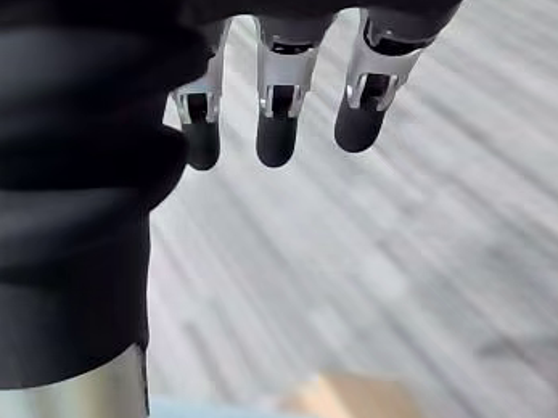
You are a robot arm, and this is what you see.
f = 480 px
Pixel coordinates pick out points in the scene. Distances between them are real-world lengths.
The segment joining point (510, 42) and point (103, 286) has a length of 0.76 m.
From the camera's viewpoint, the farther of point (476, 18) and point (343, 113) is point (476, 18).
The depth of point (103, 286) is 0.06 m.
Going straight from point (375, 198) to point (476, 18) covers 0.27 m.
